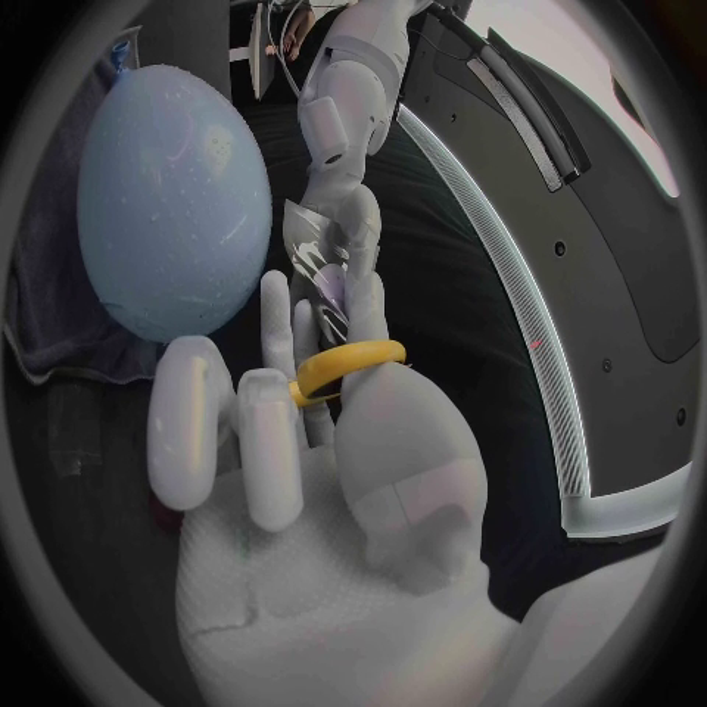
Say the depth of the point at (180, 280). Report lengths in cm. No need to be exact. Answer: 9 cm
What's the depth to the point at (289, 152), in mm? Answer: 1182 mm
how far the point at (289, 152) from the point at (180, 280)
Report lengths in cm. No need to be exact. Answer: 166 cm
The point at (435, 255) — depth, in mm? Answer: 1089 mm
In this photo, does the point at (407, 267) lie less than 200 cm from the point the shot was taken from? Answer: Yes
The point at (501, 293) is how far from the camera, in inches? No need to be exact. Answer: 45 in
